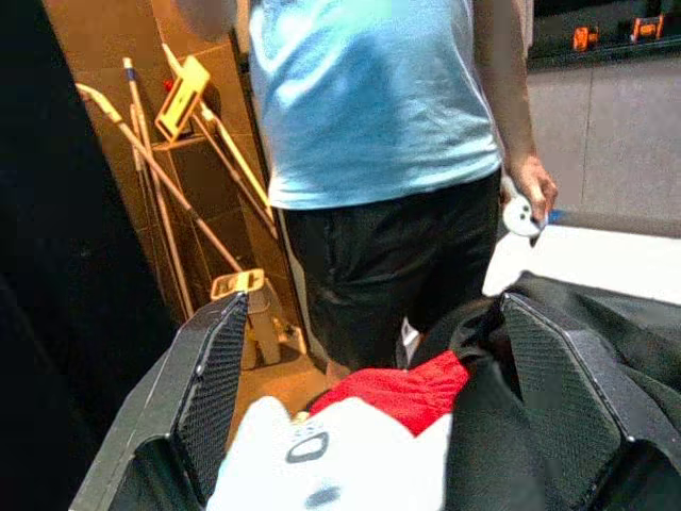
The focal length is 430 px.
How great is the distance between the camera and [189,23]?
568 mm

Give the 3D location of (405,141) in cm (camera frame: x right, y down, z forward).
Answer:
(8.6, -14.0, 55.4)

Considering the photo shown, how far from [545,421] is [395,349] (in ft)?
2.00

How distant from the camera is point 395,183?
1.861 ft

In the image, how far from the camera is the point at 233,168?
1.44 meters

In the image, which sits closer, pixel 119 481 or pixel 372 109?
pixel 119 481

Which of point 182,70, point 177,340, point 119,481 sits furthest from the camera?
point 182,70

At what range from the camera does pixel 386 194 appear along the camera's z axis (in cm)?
56.7

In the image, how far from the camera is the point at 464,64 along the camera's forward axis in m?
0.55

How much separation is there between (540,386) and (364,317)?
533 mm

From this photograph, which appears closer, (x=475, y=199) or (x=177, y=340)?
(x=177, y=340)

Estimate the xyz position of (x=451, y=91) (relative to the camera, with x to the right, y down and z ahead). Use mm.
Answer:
(144, -203, 548)

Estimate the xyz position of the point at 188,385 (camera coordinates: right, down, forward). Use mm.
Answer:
(-26, 24, 75)

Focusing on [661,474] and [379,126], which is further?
[379,126]

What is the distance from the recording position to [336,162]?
1.845 feet

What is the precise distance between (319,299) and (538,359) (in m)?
0.56

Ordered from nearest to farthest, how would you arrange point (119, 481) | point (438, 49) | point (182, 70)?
1. point (119, 481)
2. point (438, 49)
3. point (182, 70)

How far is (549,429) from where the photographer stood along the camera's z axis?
89 mm

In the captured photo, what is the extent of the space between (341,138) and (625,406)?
1.680 ft

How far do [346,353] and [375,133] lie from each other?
1.087 feet

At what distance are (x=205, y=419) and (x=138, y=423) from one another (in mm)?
12

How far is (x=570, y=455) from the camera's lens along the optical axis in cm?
8.0

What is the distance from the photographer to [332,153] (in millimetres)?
560
